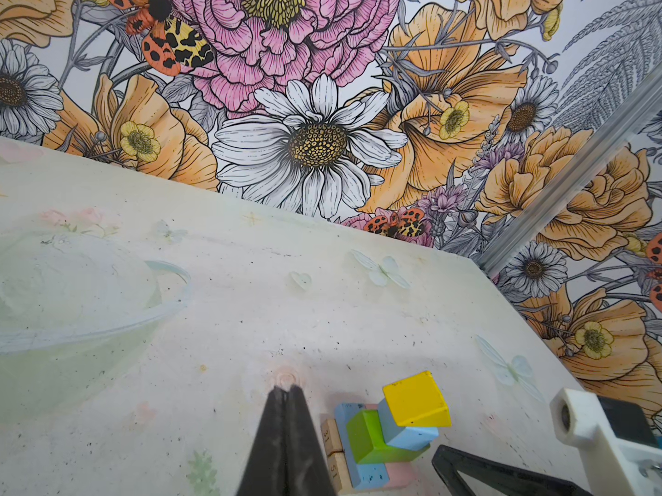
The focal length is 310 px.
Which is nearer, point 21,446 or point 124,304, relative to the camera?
point 21,446

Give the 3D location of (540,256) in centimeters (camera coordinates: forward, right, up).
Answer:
(80.3, 47.5, -1.5)

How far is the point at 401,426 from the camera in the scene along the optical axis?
0.821 feet

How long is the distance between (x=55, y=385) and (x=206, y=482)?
0.450 feet

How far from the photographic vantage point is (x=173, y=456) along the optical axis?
0.231m

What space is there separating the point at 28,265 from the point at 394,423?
1.188ft

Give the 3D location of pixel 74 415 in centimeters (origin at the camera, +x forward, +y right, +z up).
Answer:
(21.4, -19.3, -11.8)

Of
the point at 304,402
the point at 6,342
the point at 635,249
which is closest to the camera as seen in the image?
the point at 304,402

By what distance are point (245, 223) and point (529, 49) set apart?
0.541 metres

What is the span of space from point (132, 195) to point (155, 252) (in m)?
0.112

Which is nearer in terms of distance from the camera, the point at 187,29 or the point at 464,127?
the point at 187,29

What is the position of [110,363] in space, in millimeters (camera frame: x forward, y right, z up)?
(250, -192, -93)

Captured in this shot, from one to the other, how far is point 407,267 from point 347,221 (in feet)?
0.479

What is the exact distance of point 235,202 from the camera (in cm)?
51.8

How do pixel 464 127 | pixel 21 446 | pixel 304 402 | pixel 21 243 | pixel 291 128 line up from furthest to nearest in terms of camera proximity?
pixel 464 127 > pixel 291 128 > pixel 21 243 > pixel 21 446 > pixel 304 402

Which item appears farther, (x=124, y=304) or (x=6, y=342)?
(x=124, y=304)

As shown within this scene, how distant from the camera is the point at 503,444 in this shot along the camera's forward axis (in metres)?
0.422

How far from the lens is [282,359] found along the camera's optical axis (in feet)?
1.128

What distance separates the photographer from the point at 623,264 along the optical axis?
2.238 feet

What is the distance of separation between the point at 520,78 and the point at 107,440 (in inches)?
28.97

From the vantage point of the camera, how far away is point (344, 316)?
1.461 ft

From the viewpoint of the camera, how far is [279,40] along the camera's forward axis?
1.378 ft

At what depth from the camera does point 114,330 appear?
27.0 centimetres
